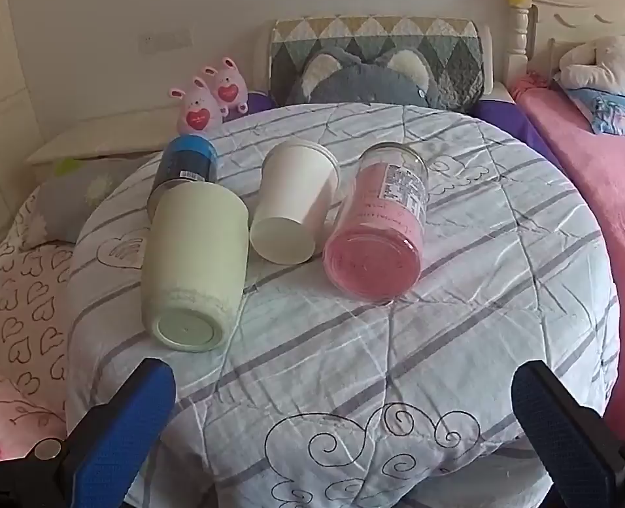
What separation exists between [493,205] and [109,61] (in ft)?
5.917

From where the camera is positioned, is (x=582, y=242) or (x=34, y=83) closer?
(x=582, y=242)

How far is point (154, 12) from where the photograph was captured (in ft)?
4.428

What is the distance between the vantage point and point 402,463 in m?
0.215

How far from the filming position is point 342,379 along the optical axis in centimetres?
23.8

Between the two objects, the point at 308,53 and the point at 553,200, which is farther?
the point at 308,53

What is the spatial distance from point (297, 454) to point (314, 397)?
0.037m

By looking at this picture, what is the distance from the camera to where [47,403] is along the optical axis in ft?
2.356

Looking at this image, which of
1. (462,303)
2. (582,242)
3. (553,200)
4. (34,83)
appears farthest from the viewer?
(34,83)

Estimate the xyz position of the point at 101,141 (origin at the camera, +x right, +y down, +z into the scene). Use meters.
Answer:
(-0.869, -0.452, 1.439)

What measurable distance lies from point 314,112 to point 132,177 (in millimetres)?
297

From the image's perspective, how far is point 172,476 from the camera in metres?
0.298

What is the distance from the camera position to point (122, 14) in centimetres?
136.8

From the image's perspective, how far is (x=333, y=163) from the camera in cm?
36.0

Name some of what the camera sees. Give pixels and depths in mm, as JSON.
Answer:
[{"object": "jar", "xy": [378, 227], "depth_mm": 257}, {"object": "paper cup", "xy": [293, 201], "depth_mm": 313}, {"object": "can", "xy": [187, 159], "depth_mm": 381}, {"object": "quilt", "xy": [348, 357], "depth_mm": 251}]

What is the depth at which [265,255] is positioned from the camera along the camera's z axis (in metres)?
0.331

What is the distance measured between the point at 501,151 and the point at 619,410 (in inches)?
17.26

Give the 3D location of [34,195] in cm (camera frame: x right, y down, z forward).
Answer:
(-118.7, -24.4, 140.8)
